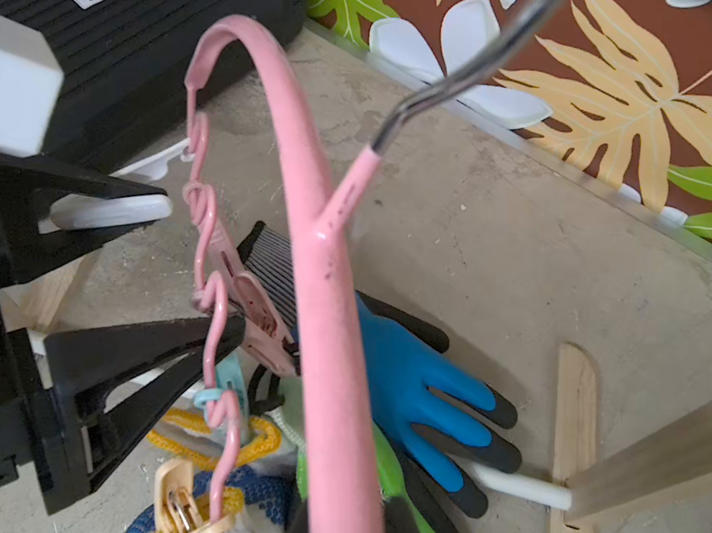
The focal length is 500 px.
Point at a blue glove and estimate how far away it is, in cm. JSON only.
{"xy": [406, 366], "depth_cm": 35.3}
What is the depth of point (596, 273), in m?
0.463
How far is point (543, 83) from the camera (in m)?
0.510
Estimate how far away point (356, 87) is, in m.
0.559
